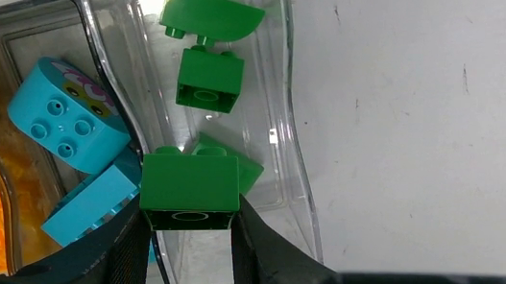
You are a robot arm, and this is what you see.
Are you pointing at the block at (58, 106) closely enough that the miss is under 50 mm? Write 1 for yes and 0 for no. 0
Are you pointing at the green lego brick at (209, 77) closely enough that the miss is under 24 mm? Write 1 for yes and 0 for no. 1
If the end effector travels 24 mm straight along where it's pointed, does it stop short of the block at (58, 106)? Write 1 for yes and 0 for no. 1
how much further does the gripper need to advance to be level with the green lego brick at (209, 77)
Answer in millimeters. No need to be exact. 68 mm.
